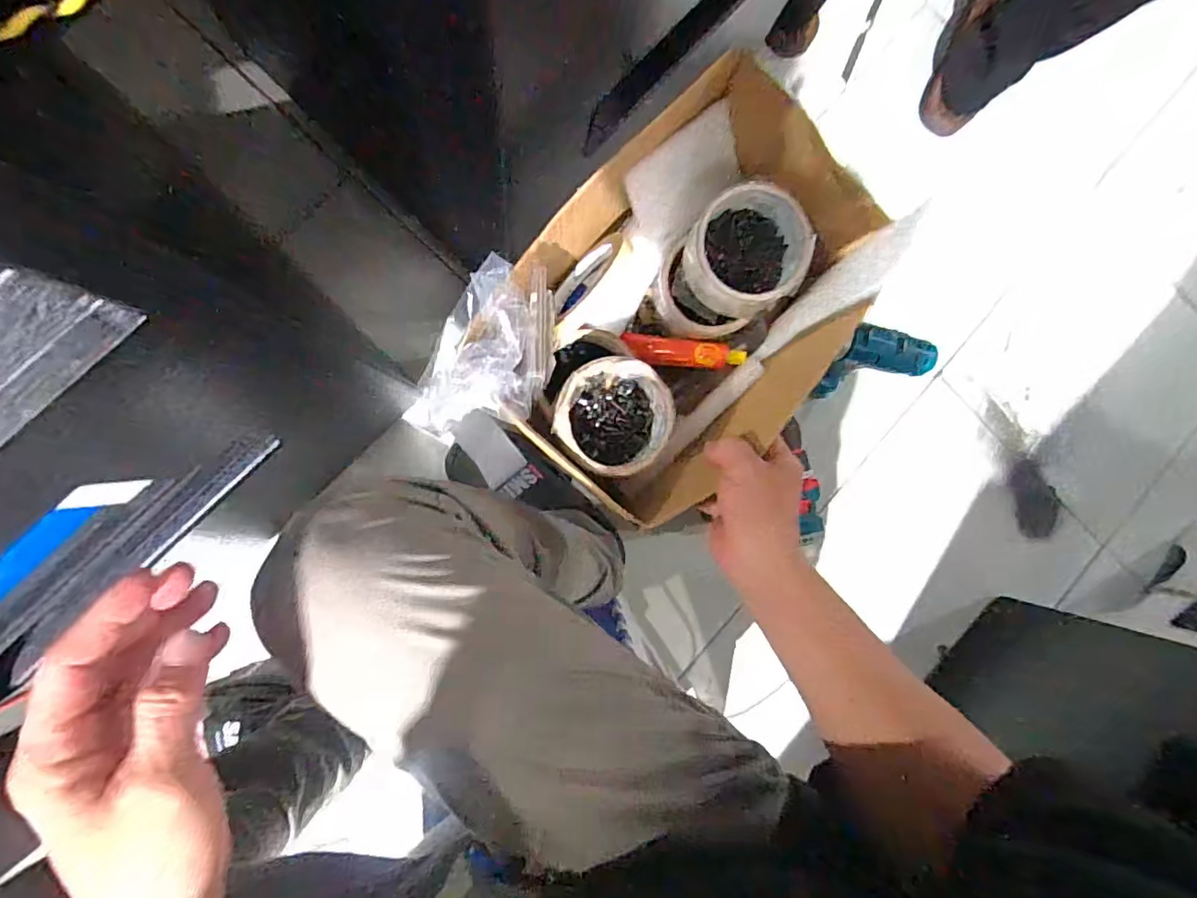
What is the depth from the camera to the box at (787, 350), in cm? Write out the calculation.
Opposite edges: (866, 188), (581, 487)
Physical size across the view: about 32.4 cm
Size in the image = sqrt((866 - 581)^2 + (487 - 188)^2) = 413 px
Focal length: about 570 px
Depth = focal length * physical size / size in the image = 570 * 32.4 / 413 = 44.7 cm
